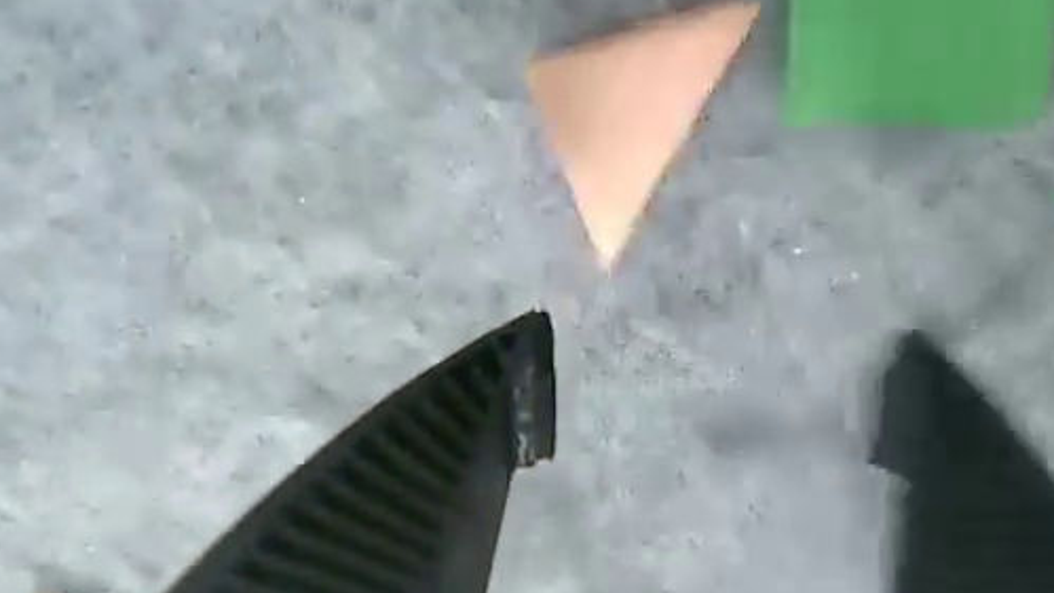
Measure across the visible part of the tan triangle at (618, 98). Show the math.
Physical span ≈ 2.5 cm
Endpoints: (543, 55), (688, 139)
Span in pixels = √((688 - 543)² + (139 - 55)²) = 168 px
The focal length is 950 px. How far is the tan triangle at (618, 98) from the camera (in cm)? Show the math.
Distance from the camera = focal length · physical span / span in pixels = 950 · 2.5 / 168 = 14.1 cm
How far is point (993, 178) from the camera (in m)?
0.146
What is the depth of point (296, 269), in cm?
16.1
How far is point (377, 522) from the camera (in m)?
0.092
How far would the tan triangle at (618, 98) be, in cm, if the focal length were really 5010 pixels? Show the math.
Distance from the camera = focal length · physical span / span in pixels = 5010 · 2.5 / 168 = 74.6 cm
